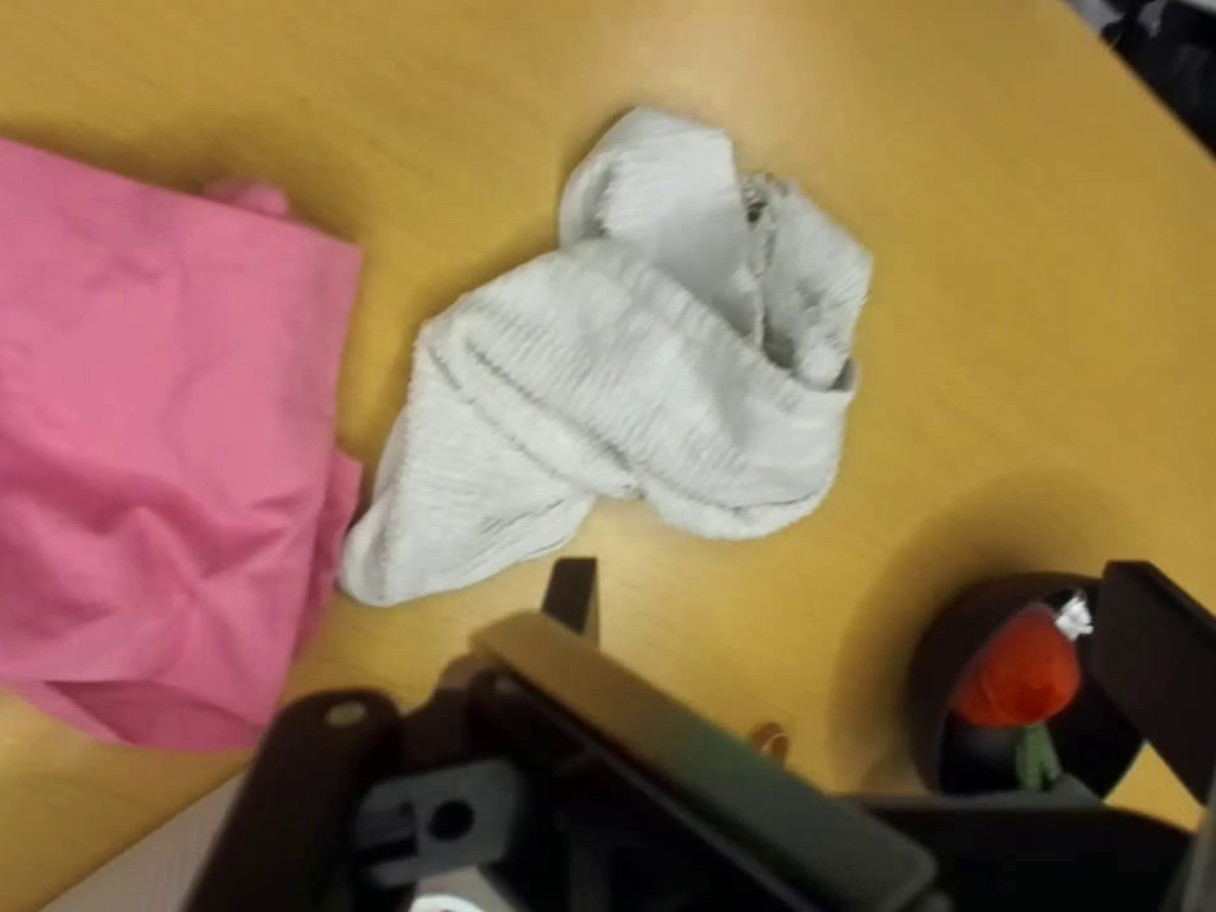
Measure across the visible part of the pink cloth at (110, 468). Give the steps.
Physical size ≈ 21.7 cm
Edge pixels: (110, 174), (110, 742)
Size in the image = 742 - 174 = 568 px
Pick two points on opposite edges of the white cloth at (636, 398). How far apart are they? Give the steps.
Physical size ≈ 18.2 cm
Edge pixels: (423, 325), (838, 468)
Size in the image = √((838 - 423)² + (468 - 325)²) = 439 px
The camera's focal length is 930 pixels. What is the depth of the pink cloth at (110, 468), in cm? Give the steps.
Distance = focal length × physical size / size in the image = 930 × 21.7 / 568 = 35.5 cm
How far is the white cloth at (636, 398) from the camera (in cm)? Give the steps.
Distance = focal length × physical size / size in the image = 930 × 18.2 / 439 = 38.6 cm
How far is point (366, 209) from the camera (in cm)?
37.7
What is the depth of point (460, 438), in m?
0.391
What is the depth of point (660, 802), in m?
0.085
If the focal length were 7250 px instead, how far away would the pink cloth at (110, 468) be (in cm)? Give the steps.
Distance = focal length × physical size / size in the image = 7250 × 21.7 / 568 = 277.0 cm
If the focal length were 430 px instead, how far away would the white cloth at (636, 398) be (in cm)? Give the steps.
Distance = focal length × physical size / size in the image = 430 × 18.2 / 439 = 17.8 cm
